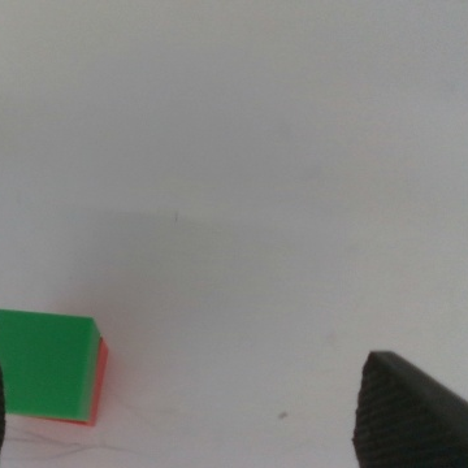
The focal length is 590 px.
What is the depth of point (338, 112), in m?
0.459
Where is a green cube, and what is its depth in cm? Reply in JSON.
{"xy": [43, 343], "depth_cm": 29.9}
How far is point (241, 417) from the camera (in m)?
0.386
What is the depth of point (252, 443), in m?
0.381
